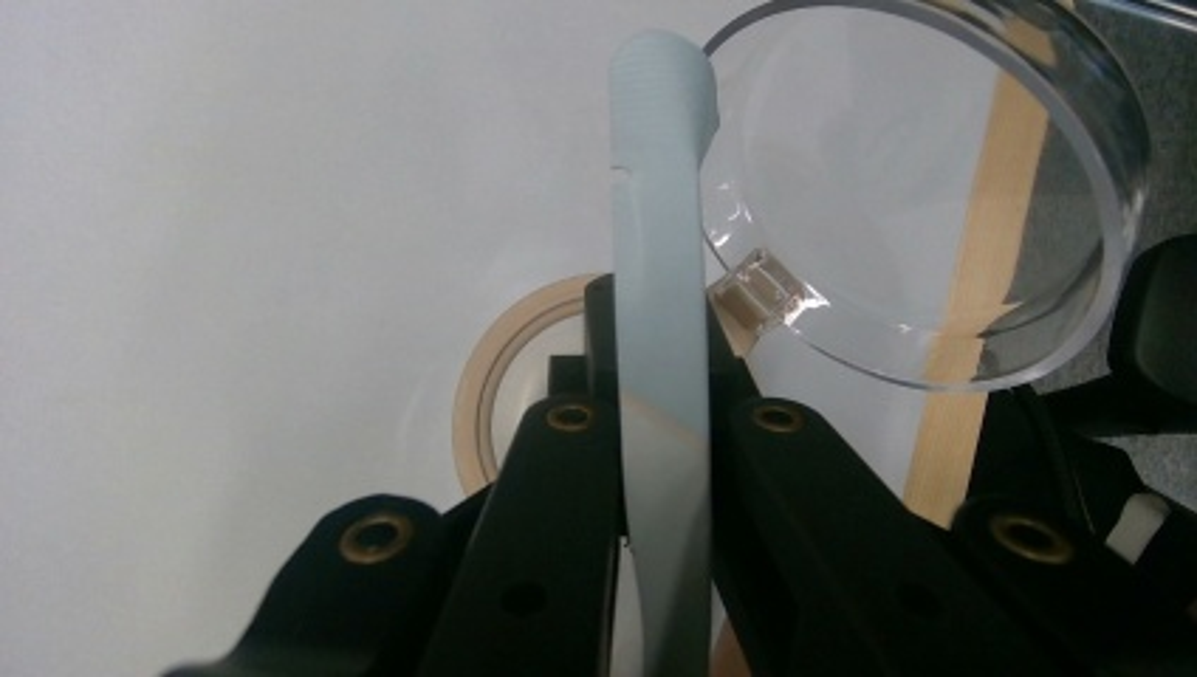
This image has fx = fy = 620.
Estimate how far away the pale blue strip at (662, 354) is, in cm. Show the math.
Real size: about 1.2 cm
Endpoints: (616, 354), (707, 354)
Size in the image = 707 - 616 = 91 px
Distance = focal length * real size / size in the image = 620 * 1.2 / 91 = 8.2 cm
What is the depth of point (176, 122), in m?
0.257
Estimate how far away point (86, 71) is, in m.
0.258
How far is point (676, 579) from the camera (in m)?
0.074
